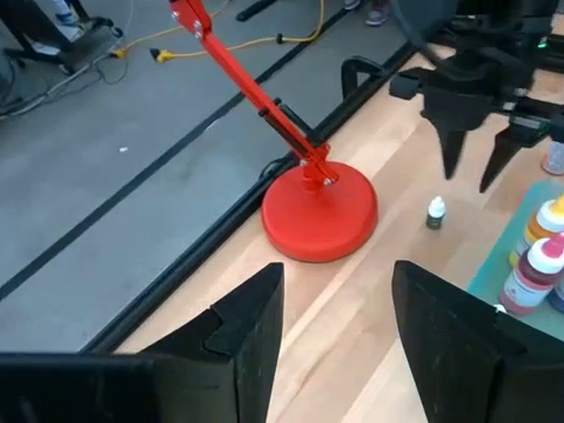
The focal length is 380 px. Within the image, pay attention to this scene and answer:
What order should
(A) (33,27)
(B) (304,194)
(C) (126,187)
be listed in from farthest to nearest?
(A) (33,27)
(C) (126,187)
(B) (304,194)

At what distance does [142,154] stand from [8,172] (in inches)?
31.29

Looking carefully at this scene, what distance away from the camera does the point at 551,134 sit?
282mm

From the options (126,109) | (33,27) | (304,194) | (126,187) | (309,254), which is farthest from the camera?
(33,27)

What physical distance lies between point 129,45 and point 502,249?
3134 mm

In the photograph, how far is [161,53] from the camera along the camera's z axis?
2750 millimetres

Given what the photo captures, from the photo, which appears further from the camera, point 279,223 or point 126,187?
point 126,187

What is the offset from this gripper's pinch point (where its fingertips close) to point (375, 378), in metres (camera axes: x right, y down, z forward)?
(0.076, 0.143, 0.254)

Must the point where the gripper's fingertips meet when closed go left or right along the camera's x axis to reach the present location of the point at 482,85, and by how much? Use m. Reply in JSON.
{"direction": "right", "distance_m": 0.133}

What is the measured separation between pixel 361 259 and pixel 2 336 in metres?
1.65

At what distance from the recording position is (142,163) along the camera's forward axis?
2022 millimetres

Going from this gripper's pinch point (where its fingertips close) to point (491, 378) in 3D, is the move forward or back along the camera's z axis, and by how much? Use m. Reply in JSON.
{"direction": "back", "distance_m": 0.054}

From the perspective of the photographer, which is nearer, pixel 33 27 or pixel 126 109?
pixel 126 109

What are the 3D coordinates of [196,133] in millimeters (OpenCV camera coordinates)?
(-461, -426, 2101)

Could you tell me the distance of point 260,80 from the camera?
2.33 metres

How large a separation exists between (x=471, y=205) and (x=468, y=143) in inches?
4.44

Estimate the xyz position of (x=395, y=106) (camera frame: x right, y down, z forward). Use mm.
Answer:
(184, -170, 608)

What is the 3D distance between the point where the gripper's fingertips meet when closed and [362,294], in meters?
0.33

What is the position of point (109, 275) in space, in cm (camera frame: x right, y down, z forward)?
(-70.8, 26.4, 159.4)

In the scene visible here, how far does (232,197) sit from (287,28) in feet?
5.26

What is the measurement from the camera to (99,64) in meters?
2.83

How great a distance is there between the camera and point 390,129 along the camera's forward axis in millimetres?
575

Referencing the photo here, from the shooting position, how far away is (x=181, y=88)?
7.982 ft

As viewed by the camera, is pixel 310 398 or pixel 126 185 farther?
pixel 126 185

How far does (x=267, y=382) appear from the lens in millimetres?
86

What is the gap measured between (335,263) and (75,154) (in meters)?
2.15

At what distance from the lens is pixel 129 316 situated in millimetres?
442
